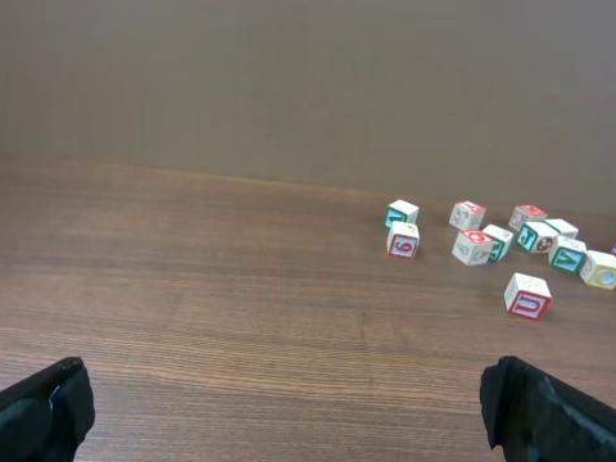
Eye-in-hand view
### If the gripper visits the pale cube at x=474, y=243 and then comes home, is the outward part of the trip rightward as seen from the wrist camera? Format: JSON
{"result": "yes"}

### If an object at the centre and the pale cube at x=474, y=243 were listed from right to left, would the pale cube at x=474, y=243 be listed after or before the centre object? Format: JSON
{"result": "before"}

